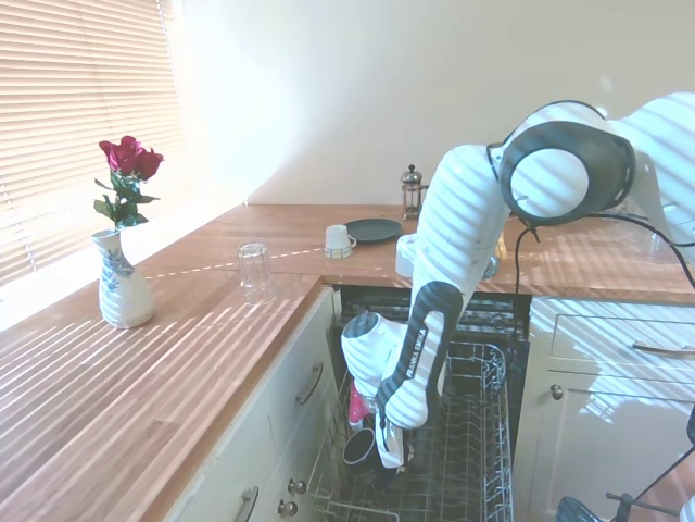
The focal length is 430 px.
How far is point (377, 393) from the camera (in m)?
0.755
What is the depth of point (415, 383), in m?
0.632
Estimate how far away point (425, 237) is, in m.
0.616
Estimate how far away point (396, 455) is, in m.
0.744
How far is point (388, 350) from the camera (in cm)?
73.6
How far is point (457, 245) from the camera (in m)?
0.584
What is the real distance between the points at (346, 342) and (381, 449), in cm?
20.0
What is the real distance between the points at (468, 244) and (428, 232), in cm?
5.9
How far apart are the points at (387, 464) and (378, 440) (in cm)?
5.1
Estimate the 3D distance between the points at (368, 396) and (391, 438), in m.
0.079
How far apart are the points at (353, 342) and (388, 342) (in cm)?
6.1
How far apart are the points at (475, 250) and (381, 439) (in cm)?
36.6
